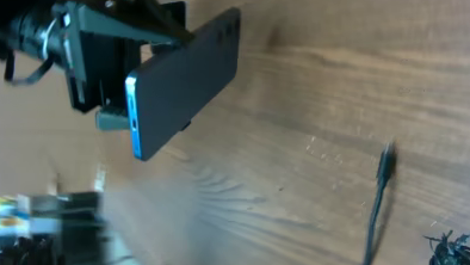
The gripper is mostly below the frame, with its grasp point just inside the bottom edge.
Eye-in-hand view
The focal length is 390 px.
<question>How far left or right should I steer the arm to line up with the phone?
A: 5.4 centimetres to the left
B: 5.4 centimetres to the right</question>
<answer>A</answer>
<question>Advance the TCP 30 centimetres along its approach direction: would it remain short of the phone?
A: Yes
B: No</question>
<answer>B</answer>
